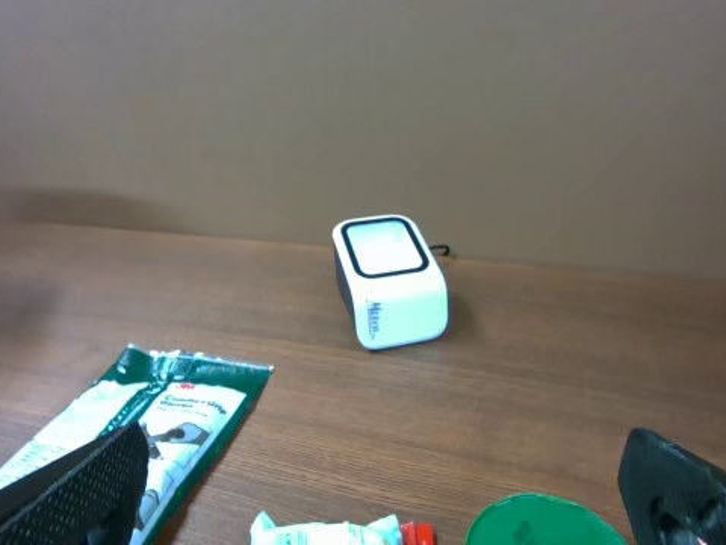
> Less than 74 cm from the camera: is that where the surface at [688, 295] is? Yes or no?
yes
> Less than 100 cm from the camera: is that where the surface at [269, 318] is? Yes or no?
yes
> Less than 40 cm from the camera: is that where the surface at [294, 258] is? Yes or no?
no
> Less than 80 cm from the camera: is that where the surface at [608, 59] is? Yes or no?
yes
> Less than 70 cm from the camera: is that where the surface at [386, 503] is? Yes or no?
yes
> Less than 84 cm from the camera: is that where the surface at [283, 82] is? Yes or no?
yes
